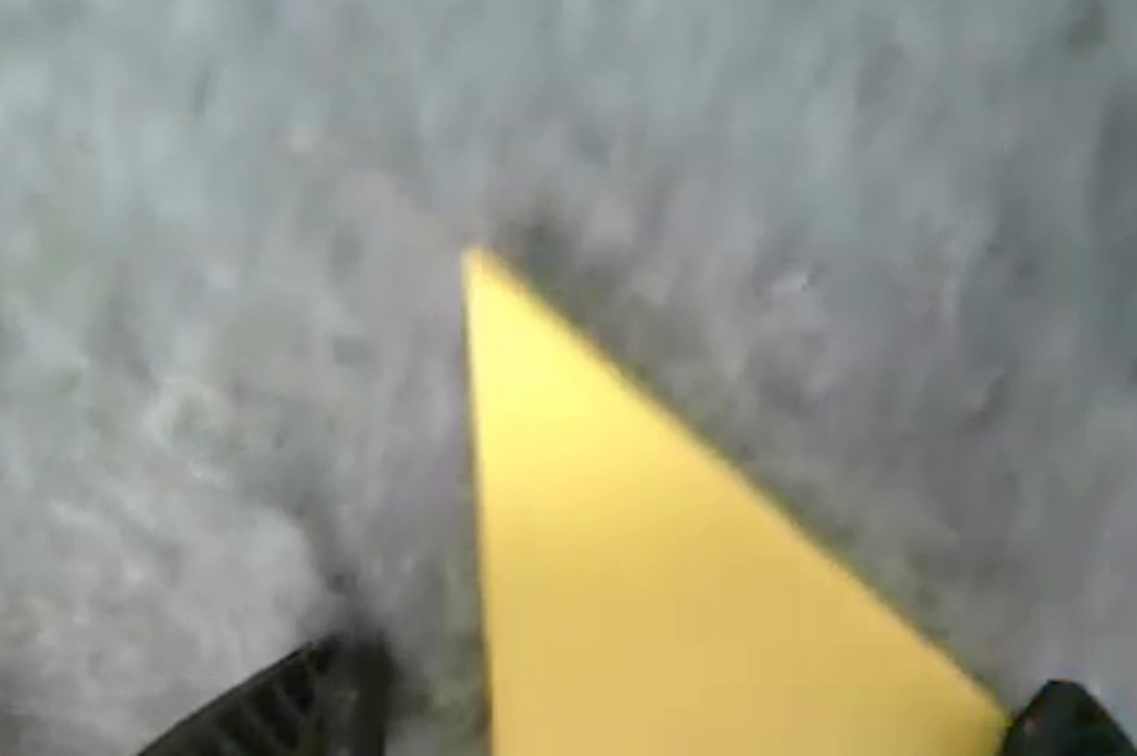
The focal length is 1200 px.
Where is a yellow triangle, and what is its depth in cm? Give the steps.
Position in the image: (725, 725)
Edges: (491, 684), (943, 656)
Apparent size = sqrt((943 - 491)**2 + (684 - 656)**2) = 453 px
True size ~ 4.2 cm
Depth = focal length * true size / apparent size = 1200 * 4.2 / 453 = 11.1 cm
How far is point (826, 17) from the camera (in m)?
0.10
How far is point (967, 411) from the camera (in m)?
0.11
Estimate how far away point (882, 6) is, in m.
0.10
